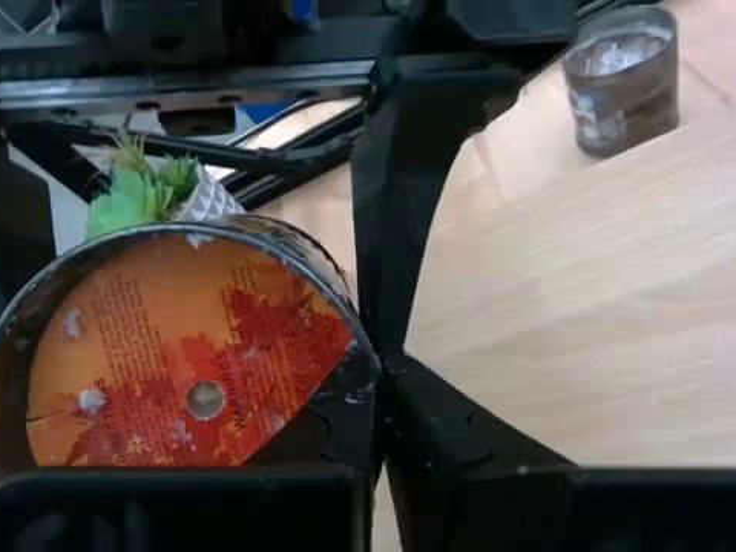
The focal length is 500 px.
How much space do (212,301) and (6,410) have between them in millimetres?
52

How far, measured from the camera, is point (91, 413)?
107 millimetres

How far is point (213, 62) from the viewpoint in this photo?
10.9 centimetres

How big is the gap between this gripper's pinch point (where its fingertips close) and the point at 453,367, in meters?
0.138

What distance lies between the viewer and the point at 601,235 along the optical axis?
0.242m

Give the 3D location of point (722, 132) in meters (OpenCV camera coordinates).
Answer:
(0.163, -0.066, 0.243)

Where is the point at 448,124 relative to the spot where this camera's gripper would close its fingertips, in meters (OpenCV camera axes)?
(0.018, -0.054, 0.006)

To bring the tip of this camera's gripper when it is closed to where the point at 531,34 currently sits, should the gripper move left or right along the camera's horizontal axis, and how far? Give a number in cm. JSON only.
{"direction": "right", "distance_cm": 3.3}

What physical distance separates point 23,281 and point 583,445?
19.6 centimetres

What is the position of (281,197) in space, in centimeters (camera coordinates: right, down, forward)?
(-11.4, -10.3, 64.0)

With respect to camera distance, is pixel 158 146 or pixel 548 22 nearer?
pixel 548 22

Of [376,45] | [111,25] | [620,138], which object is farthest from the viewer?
[620,138]

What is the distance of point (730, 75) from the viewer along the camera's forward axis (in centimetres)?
43.4

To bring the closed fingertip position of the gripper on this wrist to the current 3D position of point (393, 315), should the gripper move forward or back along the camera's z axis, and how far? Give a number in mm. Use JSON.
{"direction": "forward", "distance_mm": 19}

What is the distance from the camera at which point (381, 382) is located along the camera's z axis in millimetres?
87

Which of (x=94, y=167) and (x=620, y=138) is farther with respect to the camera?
(x=94, y=167)

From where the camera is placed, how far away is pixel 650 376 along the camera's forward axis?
200mm

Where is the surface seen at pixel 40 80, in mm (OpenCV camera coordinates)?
(-73, -44, 103)

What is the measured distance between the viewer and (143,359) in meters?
0.108

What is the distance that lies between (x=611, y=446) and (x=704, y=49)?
42.7cm

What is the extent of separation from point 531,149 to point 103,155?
18.15 inches

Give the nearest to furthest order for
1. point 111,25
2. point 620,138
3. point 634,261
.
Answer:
point 111,25
point 634,261
point 620,138

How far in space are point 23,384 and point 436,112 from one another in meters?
0.113

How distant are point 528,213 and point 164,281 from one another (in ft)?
0.688

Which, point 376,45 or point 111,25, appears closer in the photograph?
point 111,25

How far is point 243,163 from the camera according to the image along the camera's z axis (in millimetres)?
577

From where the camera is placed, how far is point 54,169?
0.521 metres
